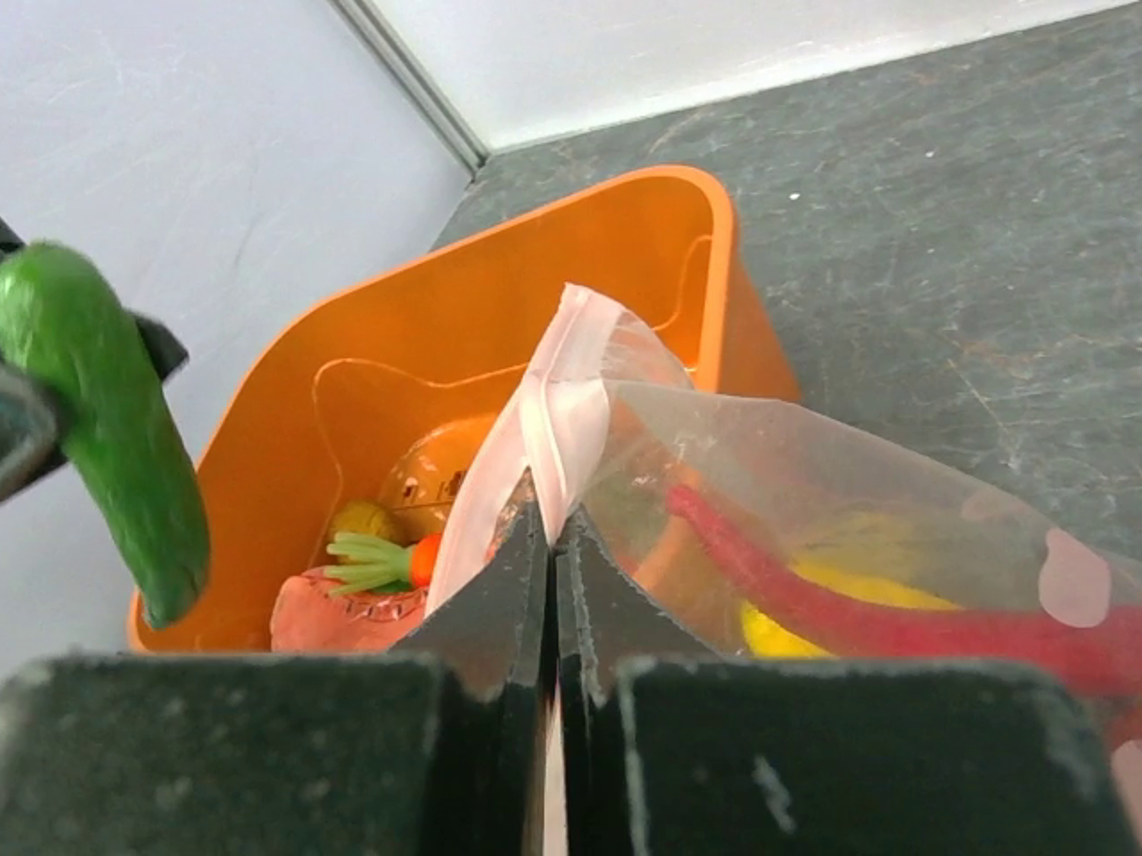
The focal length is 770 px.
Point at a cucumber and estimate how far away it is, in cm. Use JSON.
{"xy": [63, 329], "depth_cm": 18.5}
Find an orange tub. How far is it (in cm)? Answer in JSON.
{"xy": [373, 393], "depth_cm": 60.8}
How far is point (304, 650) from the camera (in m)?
0.437
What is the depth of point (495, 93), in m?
0.916
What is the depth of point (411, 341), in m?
0.571
